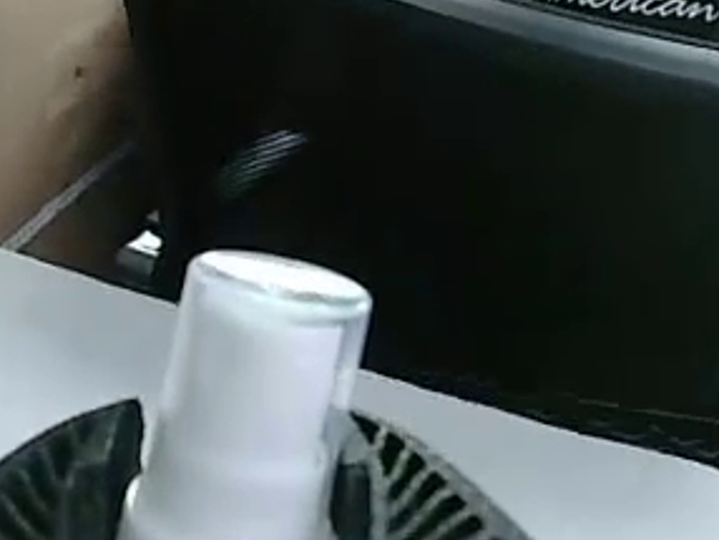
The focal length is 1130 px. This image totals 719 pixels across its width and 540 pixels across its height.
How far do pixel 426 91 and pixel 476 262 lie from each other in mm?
105

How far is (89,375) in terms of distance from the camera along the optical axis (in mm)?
496

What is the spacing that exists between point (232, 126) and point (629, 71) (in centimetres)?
22.4

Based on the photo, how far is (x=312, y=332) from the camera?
12.7 cm

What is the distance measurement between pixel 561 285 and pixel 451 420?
0.343ft

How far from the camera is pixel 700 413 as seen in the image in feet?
2.00

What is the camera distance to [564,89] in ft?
1.61

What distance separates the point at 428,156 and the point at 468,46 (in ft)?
0.30

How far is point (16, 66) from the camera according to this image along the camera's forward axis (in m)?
1.21

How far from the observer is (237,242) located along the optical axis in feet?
2.11

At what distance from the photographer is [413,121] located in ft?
1.75

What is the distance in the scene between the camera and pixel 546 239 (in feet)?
1.82

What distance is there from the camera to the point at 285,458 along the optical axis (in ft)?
0.42

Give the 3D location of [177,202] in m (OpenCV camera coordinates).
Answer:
(-0.107, -0.040, 0.659)

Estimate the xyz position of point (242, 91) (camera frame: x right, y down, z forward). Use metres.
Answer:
(-0.059, -0.090, 0.569)

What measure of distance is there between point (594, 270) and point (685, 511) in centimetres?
12.5

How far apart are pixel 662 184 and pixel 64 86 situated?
95.8cm

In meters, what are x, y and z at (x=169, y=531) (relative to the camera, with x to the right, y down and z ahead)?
(-0.022, 0.030, 0.129)
